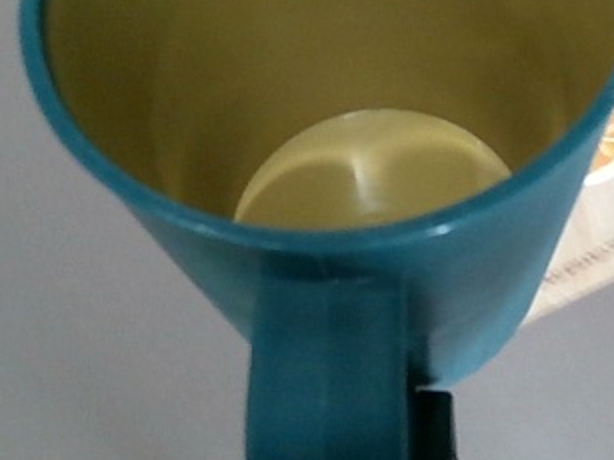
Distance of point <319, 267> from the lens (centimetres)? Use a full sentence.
In camera coordinates, point <319, 267> has a depth of 8.4 centimetres.

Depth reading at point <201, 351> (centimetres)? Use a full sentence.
The depth of point <201, 351> is 47.2 centimetres.

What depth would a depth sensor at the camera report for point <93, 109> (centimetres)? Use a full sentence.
The z-distance from the camera to point <93, 109> is 10.8 centimetres.

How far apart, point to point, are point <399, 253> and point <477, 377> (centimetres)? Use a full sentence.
A string stretched from point <399, 253> to point <477, 377> would measure 45.7 centimetres.

